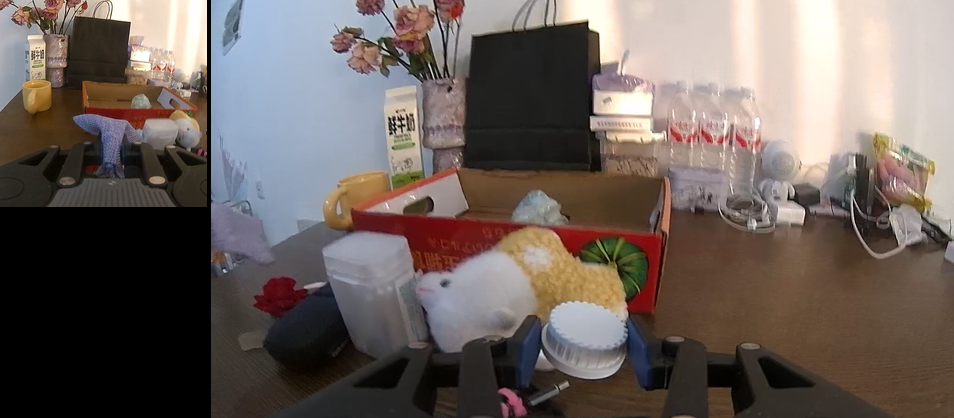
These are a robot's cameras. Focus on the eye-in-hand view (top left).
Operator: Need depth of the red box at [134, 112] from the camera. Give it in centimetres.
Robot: roughly 37.0 cm
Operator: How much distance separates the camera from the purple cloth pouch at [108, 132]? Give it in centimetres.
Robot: roughly 13.1 cm
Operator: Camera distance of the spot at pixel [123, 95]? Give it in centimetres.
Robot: roughly 60.1 cm
